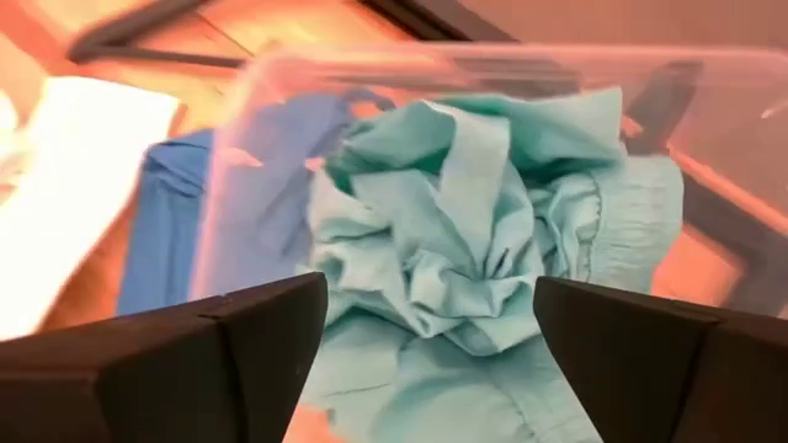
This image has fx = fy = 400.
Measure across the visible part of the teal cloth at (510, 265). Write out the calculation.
True span ≈ 17.4 cm
Endpoints: (310, 265), (654, 265)
Span in the image = 654 - 310 = 344 px
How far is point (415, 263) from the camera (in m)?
0.19
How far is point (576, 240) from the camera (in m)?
0.20
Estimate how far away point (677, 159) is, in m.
0.30
